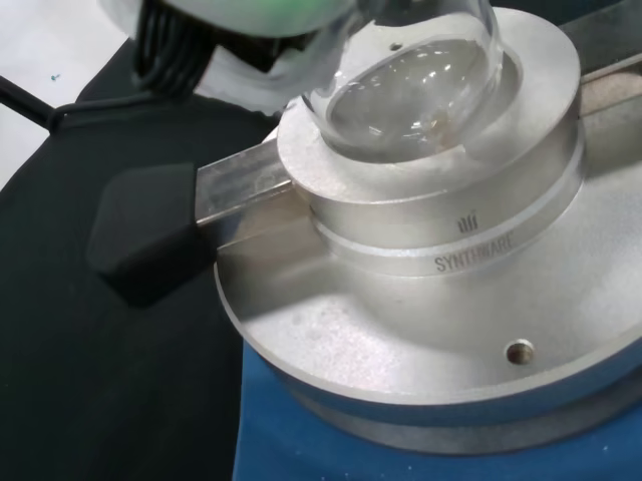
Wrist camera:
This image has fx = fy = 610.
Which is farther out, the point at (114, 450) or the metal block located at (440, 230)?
The point at (114, 450) is further away.

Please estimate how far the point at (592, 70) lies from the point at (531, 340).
Straight line: 68 mm.

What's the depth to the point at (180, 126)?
About 439 mm.

